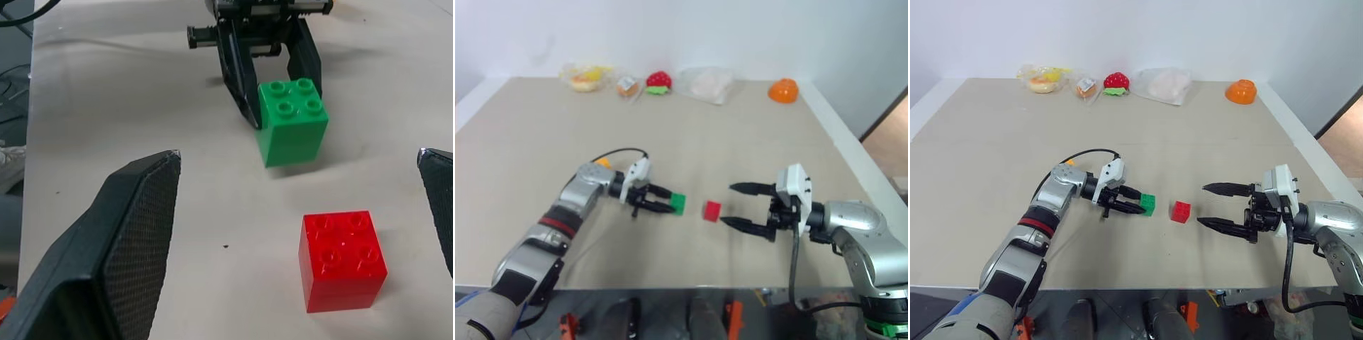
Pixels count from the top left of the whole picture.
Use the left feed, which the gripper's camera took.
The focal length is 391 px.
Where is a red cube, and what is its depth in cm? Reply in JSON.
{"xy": [343, 259], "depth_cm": 15.2}
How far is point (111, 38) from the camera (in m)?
0.331
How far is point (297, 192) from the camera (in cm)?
21.7
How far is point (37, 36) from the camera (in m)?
0.334
